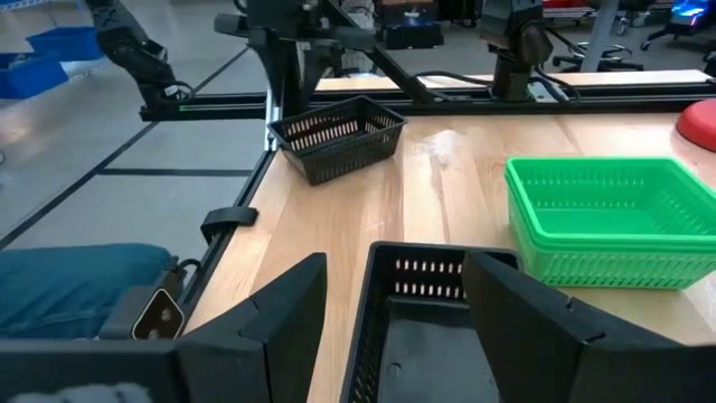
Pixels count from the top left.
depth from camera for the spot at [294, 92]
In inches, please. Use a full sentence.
Relative to the camera, the spot at [294, 92] sits at a depth of 21.9 inches.
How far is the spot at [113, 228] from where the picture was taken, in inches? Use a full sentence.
Seen from the camera, the spot at [113, 228] lies at a depth of 67.3 inches.
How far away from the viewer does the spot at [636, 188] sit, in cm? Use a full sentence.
Relative to the camera, the spot at [636, 188] sits at a depth of 34.7 centimeters.
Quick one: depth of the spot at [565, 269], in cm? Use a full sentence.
From the lens, the spot at [565, 269] is about 29.4 centimeters away.
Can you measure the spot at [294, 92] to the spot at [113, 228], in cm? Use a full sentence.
Going straight from the spot at [294, 92] to the spot at [113, 228] covers 159.1 centimeters.
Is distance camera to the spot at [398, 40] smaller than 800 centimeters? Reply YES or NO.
YES
